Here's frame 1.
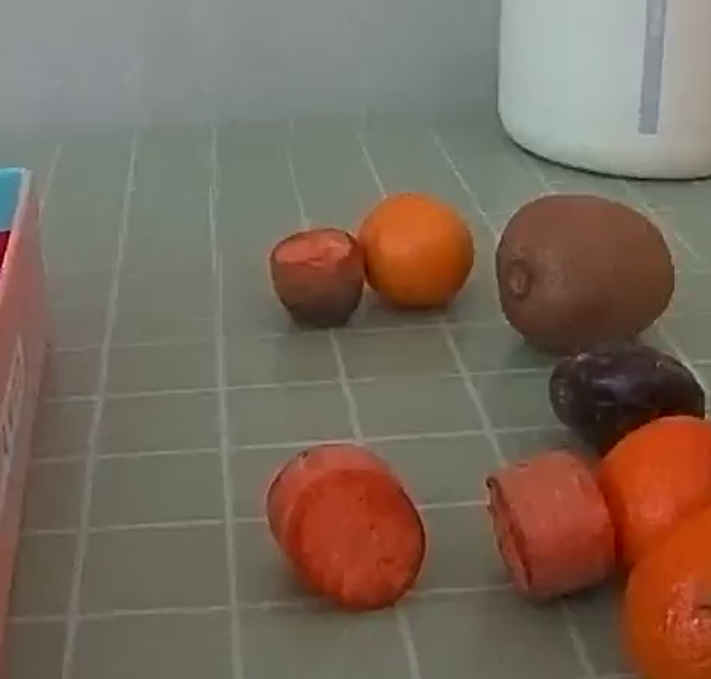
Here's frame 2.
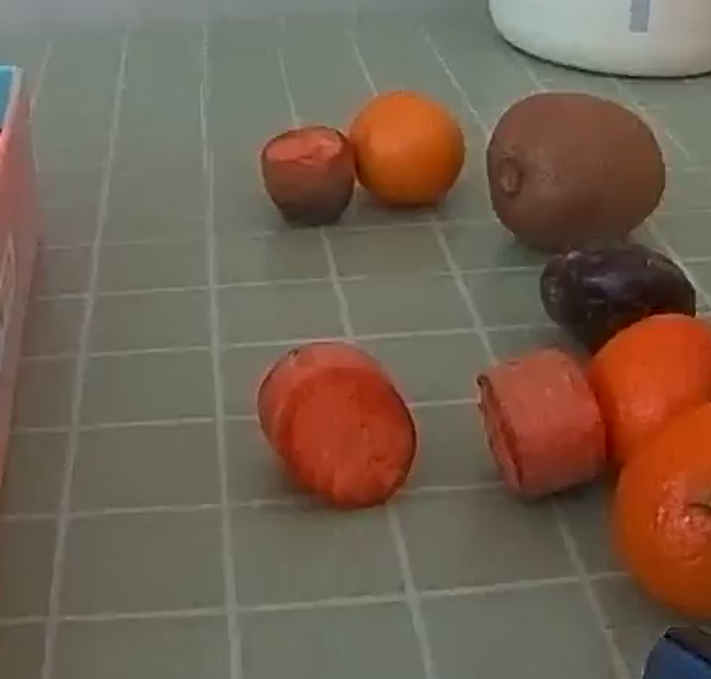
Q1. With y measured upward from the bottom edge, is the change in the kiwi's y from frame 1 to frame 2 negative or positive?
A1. Positive

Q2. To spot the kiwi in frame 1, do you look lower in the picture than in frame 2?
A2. Yes

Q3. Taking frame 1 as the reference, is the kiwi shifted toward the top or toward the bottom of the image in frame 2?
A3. Toward the top

